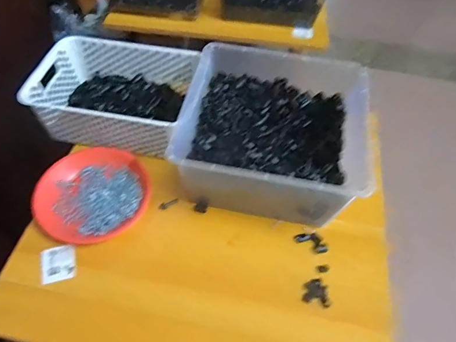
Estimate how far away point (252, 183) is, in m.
0.576
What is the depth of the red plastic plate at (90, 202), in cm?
63.6
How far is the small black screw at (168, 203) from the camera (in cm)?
63.8
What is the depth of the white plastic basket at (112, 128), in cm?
71.4
